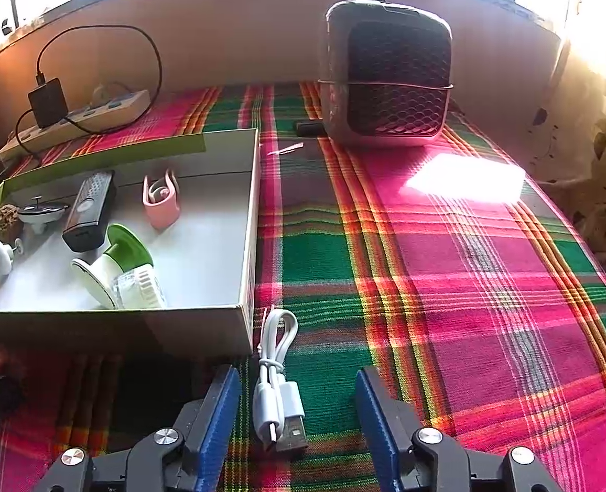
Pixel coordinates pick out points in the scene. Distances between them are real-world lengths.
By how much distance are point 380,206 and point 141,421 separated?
0.184 metres

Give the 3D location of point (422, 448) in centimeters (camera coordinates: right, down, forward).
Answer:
(3.1, 4.9, 6.5)

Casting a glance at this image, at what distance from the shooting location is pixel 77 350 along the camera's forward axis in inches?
4.71

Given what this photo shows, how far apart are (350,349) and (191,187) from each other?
0.514 ft

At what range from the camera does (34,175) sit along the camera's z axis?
199 mm

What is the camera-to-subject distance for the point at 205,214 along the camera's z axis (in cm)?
19.5

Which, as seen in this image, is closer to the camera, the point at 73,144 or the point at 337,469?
the point at 337,469

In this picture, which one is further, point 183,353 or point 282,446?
point 183,353

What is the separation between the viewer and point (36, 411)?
0.098m

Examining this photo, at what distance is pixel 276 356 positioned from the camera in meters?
0.125

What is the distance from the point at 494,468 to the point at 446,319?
91mm

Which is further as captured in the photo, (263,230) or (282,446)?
(263,230)

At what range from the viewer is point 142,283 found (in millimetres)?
121

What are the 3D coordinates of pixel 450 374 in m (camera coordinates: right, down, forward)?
(0.066, 0.054, 0.123)

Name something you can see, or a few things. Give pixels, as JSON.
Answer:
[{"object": "cable", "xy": [277, 383]}]

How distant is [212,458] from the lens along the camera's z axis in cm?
7.1

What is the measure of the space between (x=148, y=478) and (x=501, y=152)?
406mm

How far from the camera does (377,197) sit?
217 mm
